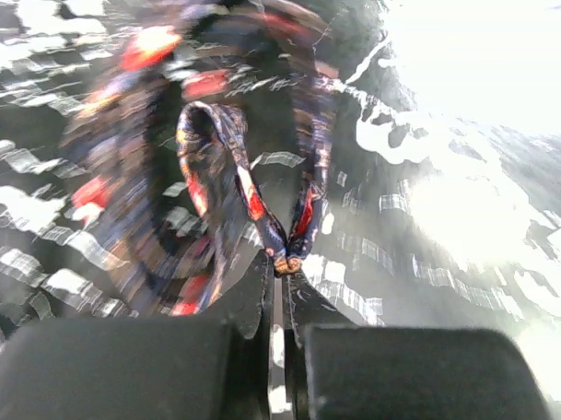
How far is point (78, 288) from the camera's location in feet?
0.937

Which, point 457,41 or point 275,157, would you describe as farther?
point 275,157

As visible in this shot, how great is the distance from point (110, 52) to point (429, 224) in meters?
0.209

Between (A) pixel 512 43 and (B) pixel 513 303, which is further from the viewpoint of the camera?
(B) pixel 513 303

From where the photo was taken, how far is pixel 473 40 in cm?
16.6

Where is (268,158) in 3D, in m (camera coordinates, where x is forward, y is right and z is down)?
(0.205, -0.007, -0.029)

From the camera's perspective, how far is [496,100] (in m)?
0.173

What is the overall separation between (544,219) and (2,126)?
34.0cm

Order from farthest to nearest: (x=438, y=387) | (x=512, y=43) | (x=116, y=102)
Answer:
(x=116, y=102) → (x=512, y=43) → (x=438, y=387)

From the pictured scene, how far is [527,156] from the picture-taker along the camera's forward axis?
179 mm

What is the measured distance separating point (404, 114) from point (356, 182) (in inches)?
1.75

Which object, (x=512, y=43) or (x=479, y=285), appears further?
(x=479, y=285)

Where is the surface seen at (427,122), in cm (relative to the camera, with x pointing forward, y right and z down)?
(18.4, 7.6, -4.5)

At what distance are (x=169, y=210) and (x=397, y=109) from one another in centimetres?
14.2

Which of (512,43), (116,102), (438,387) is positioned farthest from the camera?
(116,102)

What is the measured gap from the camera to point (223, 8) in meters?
0.173

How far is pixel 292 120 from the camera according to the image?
195mm

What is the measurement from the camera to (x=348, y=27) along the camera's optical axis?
0.577 ft

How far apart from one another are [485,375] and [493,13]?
0.184 metres

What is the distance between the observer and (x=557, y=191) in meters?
0.182

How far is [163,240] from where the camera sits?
22.6cm

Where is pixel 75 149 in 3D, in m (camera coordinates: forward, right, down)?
(0.236, -0.134, -0.039)
